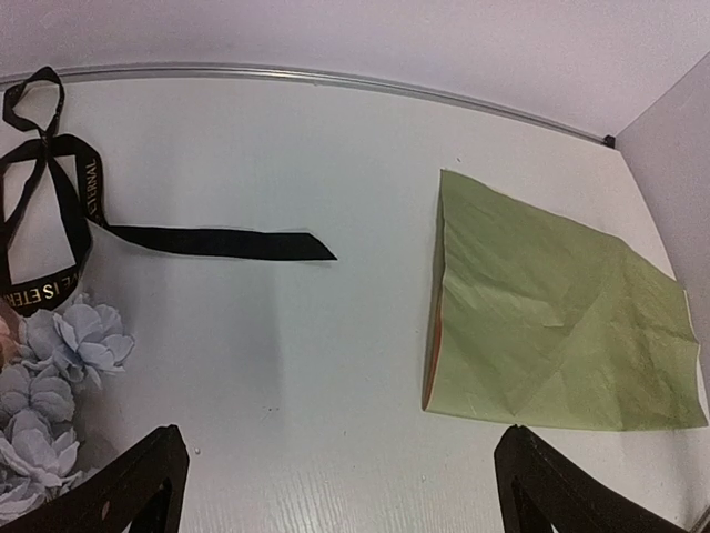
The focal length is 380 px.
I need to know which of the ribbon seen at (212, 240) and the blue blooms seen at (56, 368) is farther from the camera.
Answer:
The ribbon.
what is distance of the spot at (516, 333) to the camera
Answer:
Around 34.2 centimetres.
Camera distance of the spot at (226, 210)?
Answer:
Around 31.4 centimetres.
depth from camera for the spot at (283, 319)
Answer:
Around 28.9 centimetres.
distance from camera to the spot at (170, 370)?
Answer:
Around 24.7 centimetres.
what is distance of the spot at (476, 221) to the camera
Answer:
Around 38.4 centimetres.
